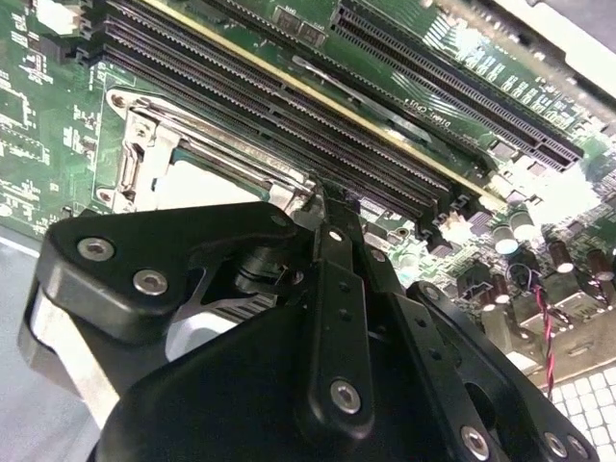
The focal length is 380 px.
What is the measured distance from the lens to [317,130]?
0.137m

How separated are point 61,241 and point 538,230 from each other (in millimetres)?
163

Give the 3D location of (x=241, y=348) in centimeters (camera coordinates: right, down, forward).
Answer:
(-1.2, 2.2, 7.0)

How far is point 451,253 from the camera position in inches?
6.66

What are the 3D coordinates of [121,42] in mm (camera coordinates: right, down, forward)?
(-61, -62, 126)

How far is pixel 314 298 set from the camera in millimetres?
85

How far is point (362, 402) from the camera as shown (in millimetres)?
63

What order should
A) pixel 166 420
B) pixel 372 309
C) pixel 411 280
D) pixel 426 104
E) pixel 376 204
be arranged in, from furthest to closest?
pixel 411 280, pixel 376 204, pixel 426 104, pixel 372 309, pixel 166 420

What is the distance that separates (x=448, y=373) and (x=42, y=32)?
0.544ft

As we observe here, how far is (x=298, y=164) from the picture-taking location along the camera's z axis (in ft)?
0.488

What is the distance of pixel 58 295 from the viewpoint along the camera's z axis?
67 mm

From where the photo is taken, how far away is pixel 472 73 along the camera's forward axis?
11.7 centimetres

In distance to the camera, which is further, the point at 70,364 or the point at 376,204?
the point at 376,204

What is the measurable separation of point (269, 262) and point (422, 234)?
0.068 metres

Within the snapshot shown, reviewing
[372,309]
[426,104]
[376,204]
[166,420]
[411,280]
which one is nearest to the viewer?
[166,420]

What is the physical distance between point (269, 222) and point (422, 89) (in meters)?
0.067

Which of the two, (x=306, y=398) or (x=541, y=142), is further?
(x=541, y=142)

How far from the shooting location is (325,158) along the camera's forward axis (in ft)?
0.472

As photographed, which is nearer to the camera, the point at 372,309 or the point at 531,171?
the point at 372,309

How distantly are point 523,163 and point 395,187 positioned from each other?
4.5 cm

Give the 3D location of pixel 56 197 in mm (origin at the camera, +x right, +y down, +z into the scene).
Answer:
(-125, -16, 190)

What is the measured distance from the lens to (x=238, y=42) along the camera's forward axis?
0.120 m

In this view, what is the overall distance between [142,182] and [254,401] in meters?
0.127
